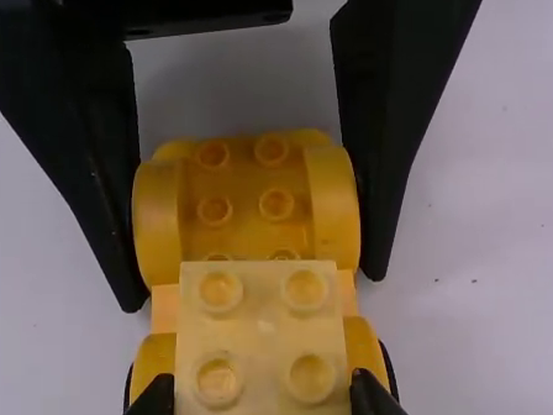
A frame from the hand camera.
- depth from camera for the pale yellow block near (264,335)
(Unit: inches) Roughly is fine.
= 4
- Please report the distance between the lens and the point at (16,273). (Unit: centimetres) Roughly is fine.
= 14
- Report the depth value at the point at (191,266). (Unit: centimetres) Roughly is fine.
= 10
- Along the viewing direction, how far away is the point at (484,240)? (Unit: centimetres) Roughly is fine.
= 15
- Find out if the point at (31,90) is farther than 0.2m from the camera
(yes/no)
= No.
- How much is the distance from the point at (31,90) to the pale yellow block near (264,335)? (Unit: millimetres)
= 65
